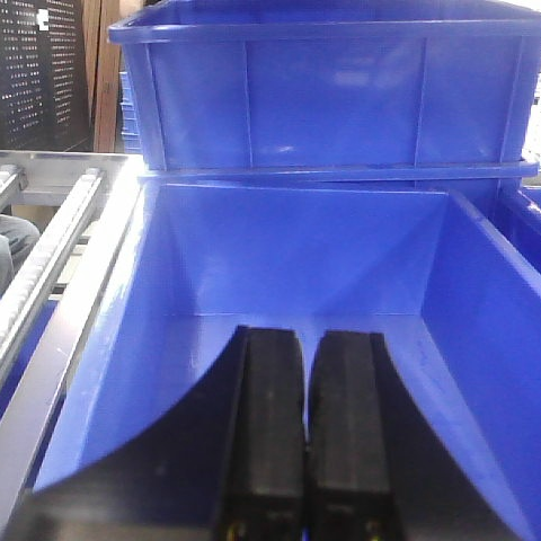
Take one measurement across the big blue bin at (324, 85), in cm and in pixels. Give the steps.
Real size ≈ 42.3 cm
Opposite edges: (132, 85), (534, 85)
Size in the image = 534 - 132 = 402 px
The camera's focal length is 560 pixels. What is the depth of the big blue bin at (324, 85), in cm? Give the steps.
Distance from the camera = focal length × real size / size in the image = 560 × 42.3 / 402 = 58.9 cm
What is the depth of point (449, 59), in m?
0.581
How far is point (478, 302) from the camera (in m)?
0.535
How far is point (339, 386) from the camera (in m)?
0.095
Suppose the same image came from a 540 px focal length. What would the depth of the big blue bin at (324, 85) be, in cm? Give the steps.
Distance from the camera = focal length × real size / size in the image = 540 × 42.3 / 402 = 56.8 cm
